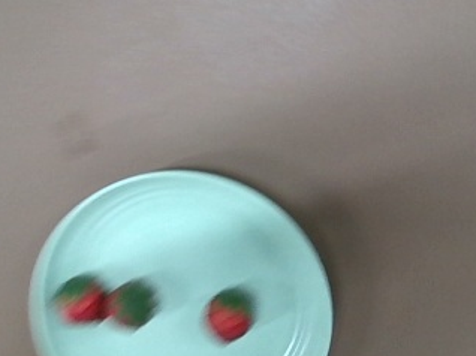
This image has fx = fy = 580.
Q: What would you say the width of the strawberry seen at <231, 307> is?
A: 1.4 inches, roughly.
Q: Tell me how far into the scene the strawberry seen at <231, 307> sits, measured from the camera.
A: 14.9 inches, roughly.
